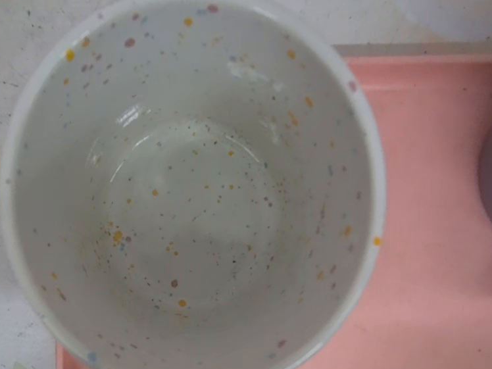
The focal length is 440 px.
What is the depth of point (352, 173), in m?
0.109
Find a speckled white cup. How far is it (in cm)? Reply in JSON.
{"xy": [194, 182], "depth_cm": 18.9}
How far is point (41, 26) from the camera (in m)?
0.200
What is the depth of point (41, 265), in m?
0.109
